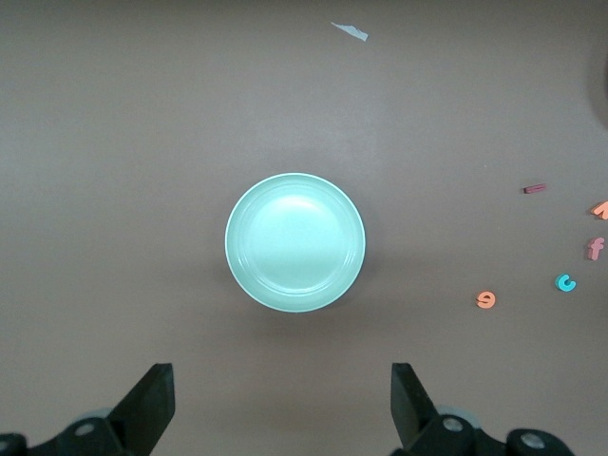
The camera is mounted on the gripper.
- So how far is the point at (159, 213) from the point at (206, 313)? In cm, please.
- 16.4 centimeters.
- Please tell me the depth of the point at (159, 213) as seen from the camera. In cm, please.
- 54.0 centimeters.
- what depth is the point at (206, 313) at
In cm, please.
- 55.4 centimeters.
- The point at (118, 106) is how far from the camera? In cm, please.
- 52.5 centimeters.
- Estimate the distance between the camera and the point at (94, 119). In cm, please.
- 52.8 centimeters.
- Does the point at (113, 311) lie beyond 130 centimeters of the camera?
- No.
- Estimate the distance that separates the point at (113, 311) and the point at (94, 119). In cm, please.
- 28.5 centimeters.
